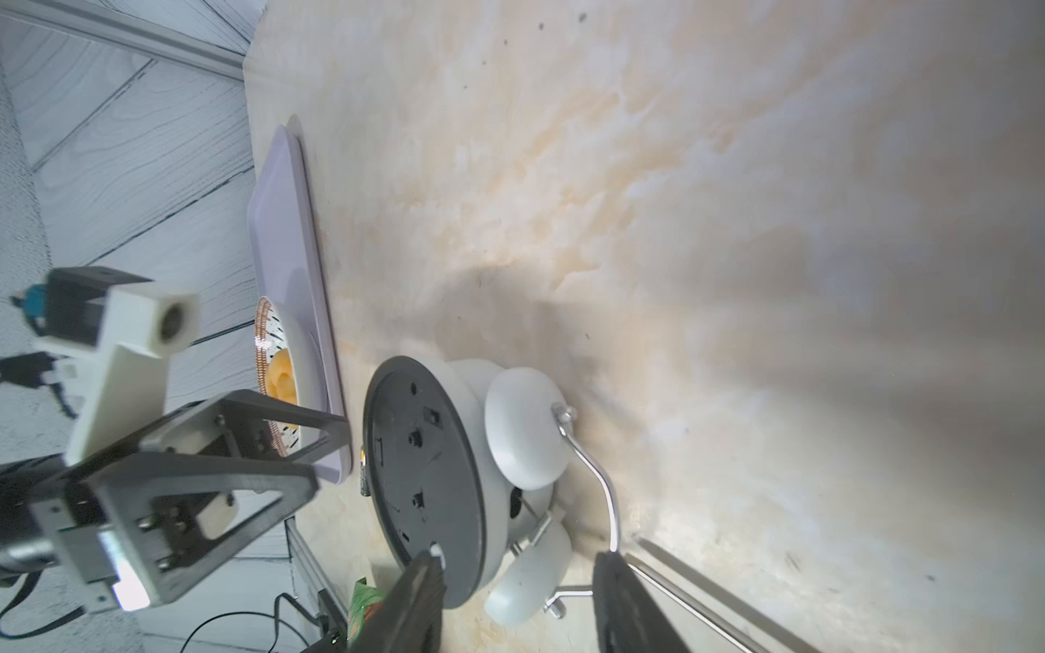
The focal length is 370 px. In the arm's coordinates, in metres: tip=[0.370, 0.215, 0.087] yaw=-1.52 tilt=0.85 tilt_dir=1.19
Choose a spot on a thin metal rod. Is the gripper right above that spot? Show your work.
Thin metal rod: at (731, 633)
Where the gripper would land: (664, 461)
Gap right in the image ≈ 0.027 m
Gap up in the image ≈ -0.052 m
Image right, in the arm's axes = (cos(yaw), sin(yaw)) = (cos(-1.52), sin(-1.52)) = (0.051, -0.999)
Image up, in the arm's axes = (-sin(yaw), cos(yaw)) = (0.999, 0.051)
Move = gap right × image right + gap up × image up = 0.027 × (0.051, -0.999) + (-0.052) × (0.999, 0.051) = (-0.051, -0.030) m
Target = tip + move = (0.370, 0.215) + (-0.051, -0.030) = (0.319, 0.185) m
Length of the move = √((-0.051)² + (-0.030)²) = 0.059 m
Lined up (within 0.02 m)? 0.059 ≥ 0.02, so no
